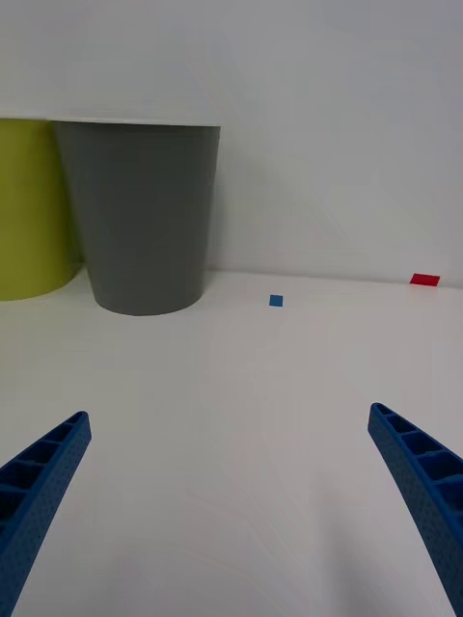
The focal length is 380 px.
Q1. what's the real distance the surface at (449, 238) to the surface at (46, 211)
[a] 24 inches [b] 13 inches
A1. [a]

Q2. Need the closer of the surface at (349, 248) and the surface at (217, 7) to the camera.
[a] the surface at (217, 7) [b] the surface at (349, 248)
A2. [a]

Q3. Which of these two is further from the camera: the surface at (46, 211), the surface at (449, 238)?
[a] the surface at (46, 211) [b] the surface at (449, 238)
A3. [b]

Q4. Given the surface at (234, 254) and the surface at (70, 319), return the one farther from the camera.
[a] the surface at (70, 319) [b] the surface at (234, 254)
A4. [b]

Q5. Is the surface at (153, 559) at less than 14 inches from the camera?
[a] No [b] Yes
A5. [b]

